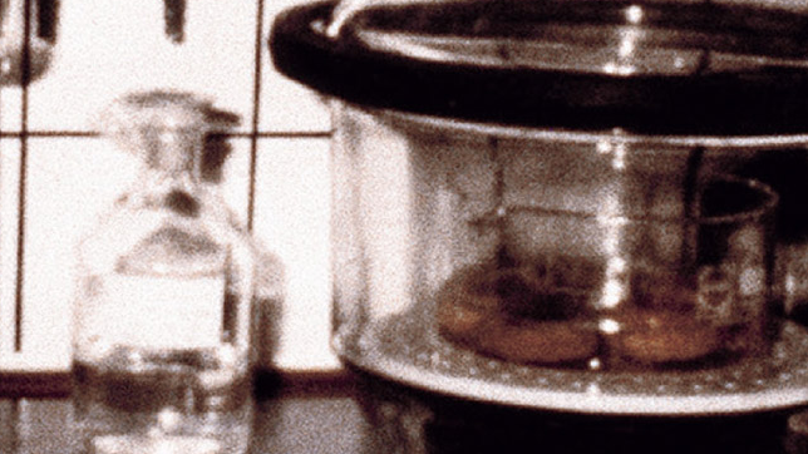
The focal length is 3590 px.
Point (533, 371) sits 6.3 feet from the camera.
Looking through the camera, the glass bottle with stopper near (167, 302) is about 6.6 feet away.
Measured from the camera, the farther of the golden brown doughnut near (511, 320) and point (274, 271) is point (274, 271).
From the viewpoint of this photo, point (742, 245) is 6.4 feet away.
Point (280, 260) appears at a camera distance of 7.6 feet.
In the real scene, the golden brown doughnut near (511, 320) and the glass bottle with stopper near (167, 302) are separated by 0.7 feet, point to point.
